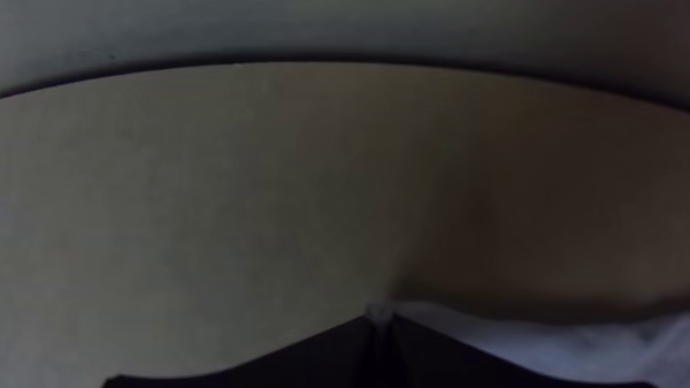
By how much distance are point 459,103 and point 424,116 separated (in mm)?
15

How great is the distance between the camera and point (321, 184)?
0.138 metres

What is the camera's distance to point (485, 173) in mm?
136

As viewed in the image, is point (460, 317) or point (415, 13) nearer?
point (460, 317)

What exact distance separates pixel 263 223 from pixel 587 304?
11.9 cm

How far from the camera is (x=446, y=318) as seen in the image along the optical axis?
120 mm

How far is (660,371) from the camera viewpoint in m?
0.111

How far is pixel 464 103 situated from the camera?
146 mm

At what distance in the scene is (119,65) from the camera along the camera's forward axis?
190 millimetres

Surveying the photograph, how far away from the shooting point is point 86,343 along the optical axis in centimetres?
12.5

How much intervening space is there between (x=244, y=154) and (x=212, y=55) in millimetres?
78

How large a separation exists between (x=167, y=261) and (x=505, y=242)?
120 millimetres

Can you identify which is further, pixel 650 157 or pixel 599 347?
pixel 650 157

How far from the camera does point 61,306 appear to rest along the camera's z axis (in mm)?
130

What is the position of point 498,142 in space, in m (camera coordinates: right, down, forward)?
(0.057, -0.020, 0.140)

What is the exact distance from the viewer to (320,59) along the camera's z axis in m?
0.189

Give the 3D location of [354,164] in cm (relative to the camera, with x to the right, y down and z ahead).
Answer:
(0.3, -1.1, 14.0)

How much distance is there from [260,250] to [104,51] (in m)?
0.150

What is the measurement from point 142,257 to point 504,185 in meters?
0.135

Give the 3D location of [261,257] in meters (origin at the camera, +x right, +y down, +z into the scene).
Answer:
(-0.028, 0.021, 0.131)
